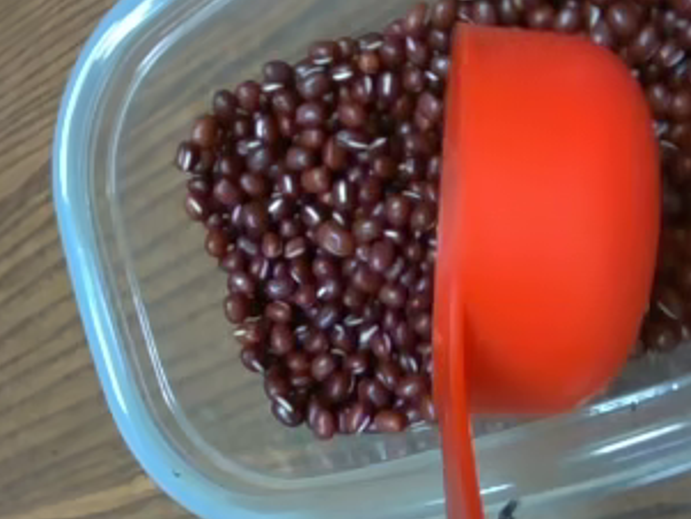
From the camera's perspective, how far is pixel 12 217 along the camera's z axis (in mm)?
272

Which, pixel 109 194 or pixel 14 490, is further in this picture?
pixel 14 490

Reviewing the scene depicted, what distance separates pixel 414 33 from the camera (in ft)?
0.57

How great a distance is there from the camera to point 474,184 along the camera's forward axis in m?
0.12

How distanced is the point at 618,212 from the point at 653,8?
6.1cm

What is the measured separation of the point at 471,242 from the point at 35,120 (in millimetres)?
208

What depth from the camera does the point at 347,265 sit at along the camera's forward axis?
0.18 meters

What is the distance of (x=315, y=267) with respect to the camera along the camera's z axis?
18.4cm

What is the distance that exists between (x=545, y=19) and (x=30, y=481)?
0.741 ft

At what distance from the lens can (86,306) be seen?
15.4cm

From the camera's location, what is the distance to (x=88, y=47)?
0.16 meters

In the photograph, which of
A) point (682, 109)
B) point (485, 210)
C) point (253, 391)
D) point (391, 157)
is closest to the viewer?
point (485, 210)

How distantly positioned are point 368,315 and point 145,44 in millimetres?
78

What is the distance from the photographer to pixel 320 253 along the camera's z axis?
186 mm

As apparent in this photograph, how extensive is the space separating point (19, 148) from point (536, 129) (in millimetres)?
215

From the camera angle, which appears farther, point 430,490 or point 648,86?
point 648,86

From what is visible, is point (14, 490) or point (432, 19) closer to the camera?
point (432, 19)

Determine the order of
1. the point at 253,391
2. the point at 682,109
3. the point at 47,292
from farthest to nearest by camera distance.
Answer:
the point at 47,292, the point at 253,391, the point at 682,109

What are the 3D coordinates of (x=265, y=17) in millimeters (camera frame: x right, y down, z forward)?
(-17, -52, 164)

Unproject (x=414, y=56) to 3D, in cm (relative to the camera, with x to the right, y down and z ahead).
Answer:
(1.6, -4.6, 17.5)

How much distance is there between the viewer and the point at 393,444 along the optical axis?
0.16 metres

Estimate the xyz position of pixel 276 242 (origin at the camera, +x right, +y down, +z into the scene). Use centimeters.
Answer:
(-1.7, -0.4, 18.4)

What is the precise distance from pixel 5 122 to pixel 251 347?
15.9 centimetres
